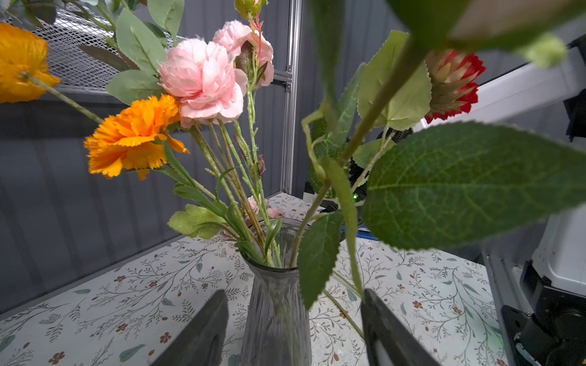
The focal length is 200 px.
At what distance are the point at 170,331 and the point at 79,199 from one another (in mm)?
320

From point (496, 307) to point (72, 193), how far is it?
905 mm

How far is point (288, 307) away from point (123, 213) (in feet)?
1.60

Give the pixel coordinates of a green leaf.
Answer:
[316, 253]

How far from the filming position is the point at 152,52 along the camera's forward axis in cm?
18.8

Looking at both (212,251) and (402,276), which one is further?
(212,251)

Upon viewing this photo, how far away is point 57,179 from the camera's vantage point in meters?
0.39

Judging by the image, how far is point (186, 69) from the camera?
15.5 centimetres

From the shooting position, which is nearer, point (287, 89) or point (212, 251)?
point (212, 251)

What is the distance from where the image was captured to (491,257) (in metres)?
0.59

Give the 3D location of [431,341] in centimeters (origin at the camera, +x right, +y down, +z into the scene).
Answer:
(24.4, 26.1, 35.9)

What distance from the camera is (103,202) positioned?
455 mm

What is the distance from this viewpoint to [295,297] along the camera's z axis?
0.23 meters

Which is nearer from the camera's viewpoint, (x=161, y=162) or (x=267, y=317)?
(x=161, y=162)

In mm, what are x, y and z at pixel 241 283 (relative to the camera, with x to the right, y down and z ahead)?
(-112, 207, 448)

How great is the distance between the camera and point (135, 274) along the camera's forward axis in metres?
0.45

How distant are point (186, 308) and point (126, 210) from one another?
0.918 ft

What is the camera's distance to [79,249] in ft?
1.46
